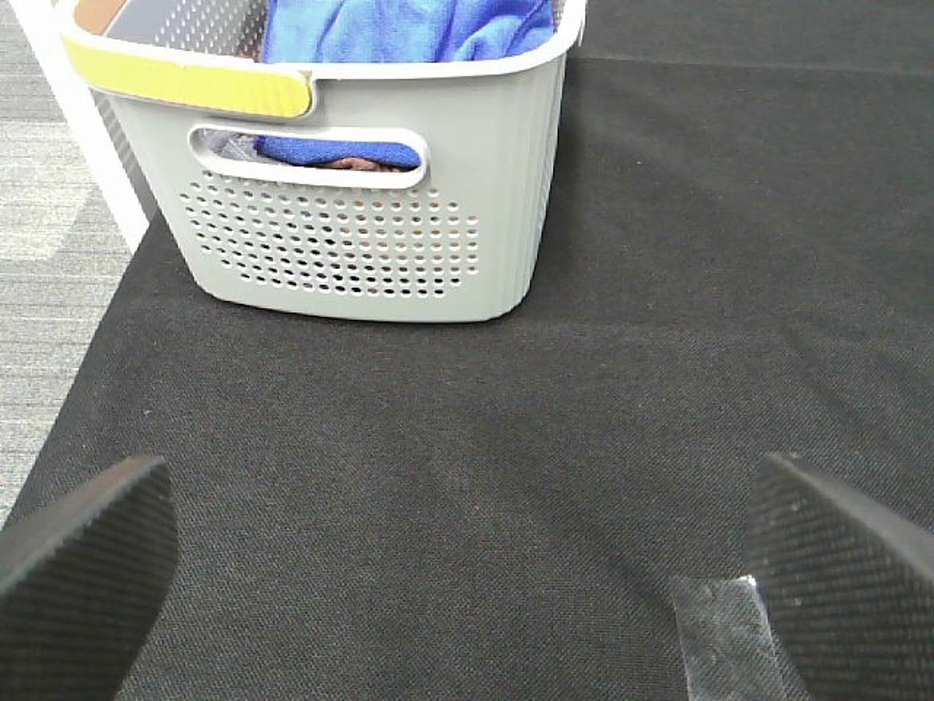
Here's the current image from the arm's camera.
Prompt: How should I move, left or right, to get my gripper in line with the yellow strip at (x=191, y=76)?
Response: Left.

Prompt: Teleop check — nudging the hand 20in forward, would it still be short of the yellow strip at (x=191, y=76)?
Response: No.

